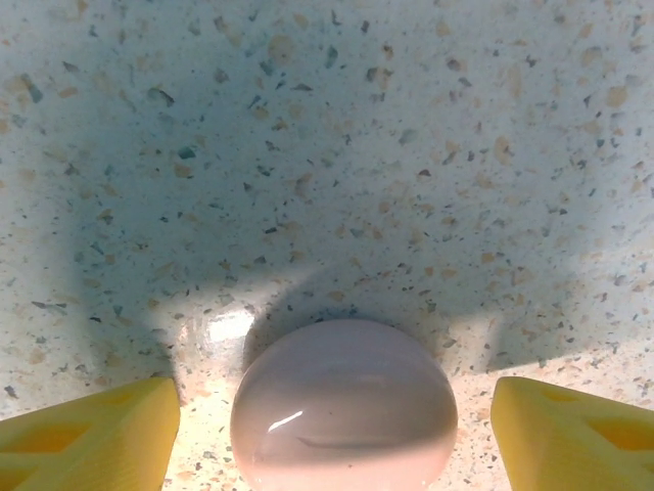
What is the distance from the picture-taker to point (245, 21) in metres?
0.068

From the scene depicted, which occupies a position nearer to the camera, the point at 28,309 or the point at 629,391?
the point at 28,309

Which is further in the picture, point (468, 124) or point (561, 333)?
point (561, 333)

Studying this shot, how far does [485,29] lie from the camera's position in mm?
72

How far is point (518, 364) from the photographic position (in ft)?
0.331

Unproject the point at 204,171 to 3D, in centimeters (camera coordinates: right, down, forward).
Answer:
(-2.4, -1.5, 7.7)

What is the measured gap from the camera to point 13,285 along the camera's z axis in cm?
8.2

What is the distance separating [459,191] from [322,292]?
36 mm

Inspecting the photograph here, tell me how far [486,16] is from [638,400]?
4.24 inches

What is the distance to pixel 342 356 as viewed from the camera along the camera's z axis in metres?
0.079

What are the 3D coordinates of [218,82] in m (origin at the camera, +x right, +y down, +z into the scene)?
(-0.020, -0.030, 0.071)

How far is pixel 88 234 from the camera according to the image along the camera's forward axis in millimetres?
80

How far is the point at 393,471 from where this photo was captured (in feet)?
0.276

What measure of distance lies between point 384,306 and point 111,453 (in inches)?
2.34

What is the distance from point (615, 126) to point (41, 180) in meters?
0.113

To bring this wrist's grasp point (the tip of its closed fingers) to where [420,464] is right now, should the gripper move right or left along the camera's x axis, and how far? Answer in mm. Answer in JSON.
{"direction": "right", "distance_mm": 18}

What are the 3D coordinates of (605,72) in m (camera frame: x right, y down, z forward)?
(0.053, -0.034, 0.076)

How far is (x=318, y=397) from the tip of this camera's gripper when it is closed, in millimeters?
17

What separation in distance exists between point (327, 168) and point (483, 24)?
38 mm

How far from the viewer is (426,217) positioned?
0.084m

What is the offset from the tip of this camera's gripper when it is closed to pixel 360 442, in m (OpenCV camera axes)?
(0.005, 0.004, -0.013)

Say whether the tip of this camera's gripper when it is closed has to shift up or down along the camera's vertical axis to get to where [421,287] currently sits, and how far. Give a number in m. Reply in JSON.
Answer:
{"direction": "up", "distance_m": 0.026}

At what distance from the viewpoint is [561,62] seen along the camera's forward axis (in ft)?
0.245

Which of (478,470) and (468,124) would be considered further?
(478,470)

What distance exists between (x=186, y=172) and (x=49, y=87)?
27 mm
